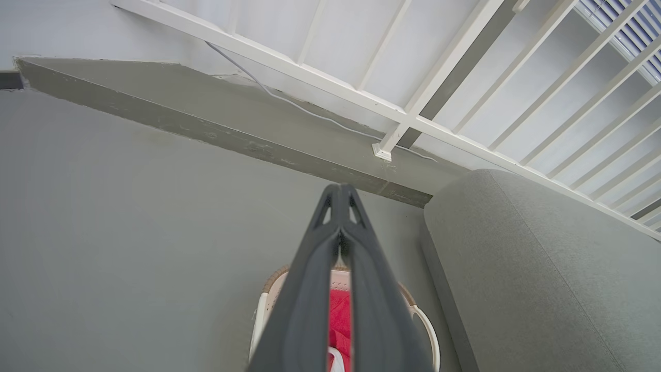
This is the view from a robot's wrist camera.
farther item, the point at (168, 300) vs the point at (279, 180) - the point at (279, 180)
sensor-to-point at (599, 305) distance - 14 inches
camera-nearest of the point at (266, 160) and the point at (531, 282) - the point at (531, 282)
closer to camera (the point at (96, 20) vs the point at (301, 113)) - the point at (96, 20)
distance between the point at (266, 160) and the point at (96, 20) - 21 inches
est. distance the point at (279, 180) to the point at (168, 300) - 15 inches
